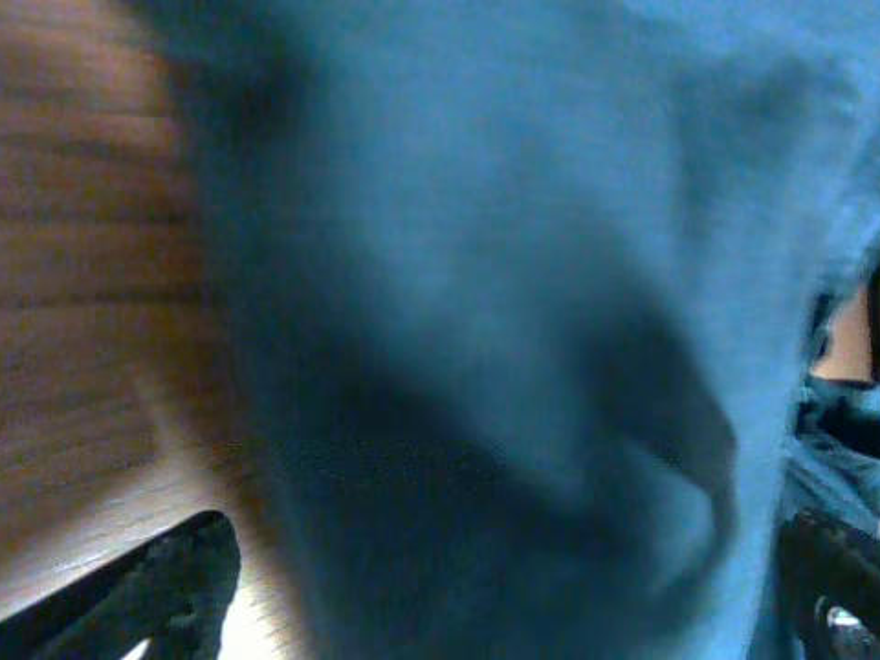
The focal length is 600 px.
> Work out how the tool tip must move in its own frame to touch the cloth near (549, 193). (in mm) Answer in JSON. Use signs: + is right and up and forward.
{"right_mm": 10, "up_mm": 37, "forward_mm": 81}
